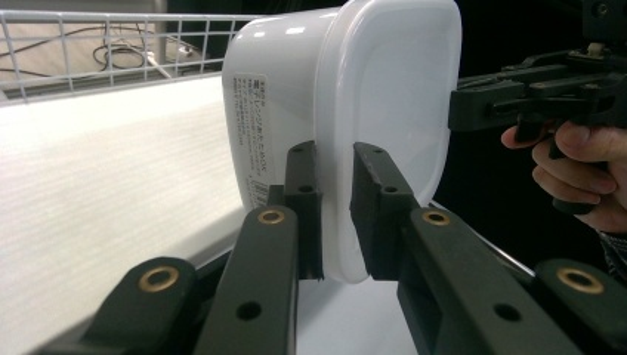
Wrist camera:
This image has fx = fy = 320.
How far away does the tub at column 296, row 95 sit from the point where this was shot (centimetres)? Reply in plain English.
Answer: It's roughly 13.3cm from the lens.
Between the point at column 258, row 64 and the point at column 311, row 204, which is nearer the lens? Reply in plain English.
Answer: I'd say the point at column 311, row 204.
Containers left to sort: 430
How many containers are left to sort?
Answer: There are 430 containers left to sort.
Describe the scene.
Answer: A white plastic container with a printed label is tipped on its side between the dark jaws of a gripper. On the right, a hand holds another black gripper device near the container. A pale flat surface and a white wire grid are on the left, with cables visible behind the grid.
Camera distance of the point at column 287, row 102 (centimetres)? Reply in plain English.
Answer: Depth: 13.9cm.
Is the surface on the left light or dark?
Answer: Light
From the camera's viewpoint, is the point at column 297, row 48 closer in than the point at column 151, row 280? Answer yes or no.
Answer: no
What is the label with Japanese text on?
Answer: The white plastic container
